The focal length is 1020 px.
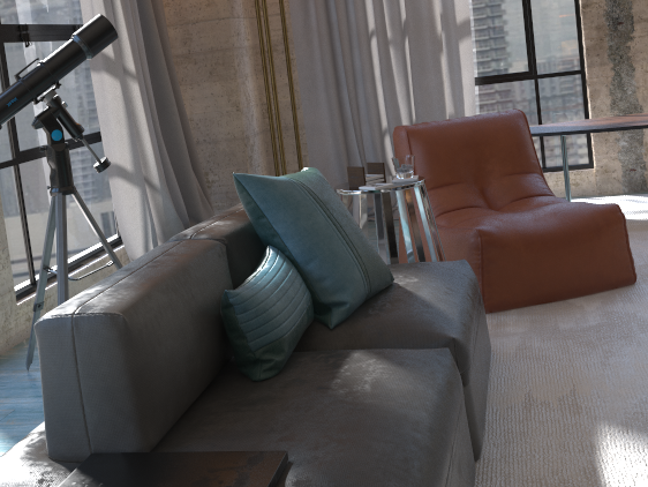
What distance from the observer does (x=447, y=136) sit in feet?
15.9

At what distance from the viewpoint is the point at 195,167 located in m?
6.36

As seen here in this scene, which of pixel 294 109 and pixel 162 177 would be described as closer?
pixel 162 177

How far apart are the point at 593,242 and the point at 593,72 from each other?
2.65 meters

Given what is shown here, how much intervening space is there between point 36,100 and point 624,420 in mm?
2302

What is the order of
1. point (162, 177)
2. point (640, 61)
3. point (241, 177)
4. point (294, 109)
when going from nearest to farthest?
point (241, 177) < point (162, 177) < point (294, 109) < point (640, 61)

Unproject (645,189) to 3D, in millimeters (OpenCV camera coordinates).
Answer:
(2063, -355, 6831)

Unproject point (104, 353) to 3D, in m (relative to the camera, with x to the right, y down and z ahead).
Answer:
(-0.45, 0.23, 2.08)

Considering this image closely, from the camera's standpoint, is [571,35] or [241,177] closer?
[241,177]

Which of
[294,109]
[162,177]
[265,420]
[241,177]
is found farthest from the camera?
[294,109]

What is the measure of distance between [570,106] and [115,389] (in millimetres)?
5356

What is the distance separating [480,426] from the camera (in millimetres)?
2938

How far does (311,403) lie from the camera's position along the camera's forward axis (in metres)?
2.31

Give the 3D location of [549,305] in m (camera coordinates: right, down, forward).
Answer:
(0.92, 0.25, 4.34)

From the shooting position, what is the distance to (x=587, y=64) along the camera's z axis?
674 cm

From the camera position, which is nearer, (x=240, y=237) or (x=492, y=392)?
(x=240, y=237)

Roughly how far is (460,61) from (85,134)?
250 centimetres

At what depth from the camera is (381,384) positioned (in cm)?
239

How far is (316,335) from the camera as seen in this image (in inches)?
115

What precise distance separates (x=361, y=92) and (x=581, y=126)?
152cm

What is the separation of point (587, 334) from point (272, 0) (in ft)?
13.0

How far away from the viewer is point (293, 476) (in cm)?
195

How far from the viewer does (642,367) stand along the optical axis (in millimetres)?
3461
